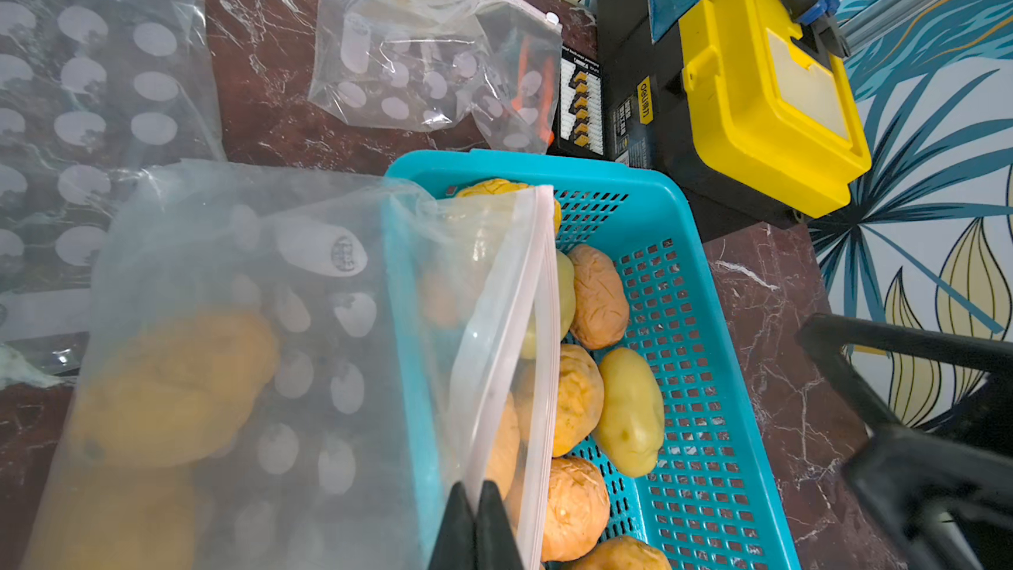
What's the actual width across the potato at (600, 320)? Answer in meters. 0.043 m
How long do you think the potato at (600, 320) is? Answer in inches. 3.1 in
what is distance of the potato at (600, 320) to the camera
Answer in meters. 0.328 m
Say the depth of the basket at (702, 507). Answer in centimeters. 31.0 cm
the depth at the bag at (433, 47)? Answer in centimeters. 40.3 cm
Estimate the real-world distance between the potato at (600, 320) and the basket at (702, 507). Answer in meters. 0.156 m
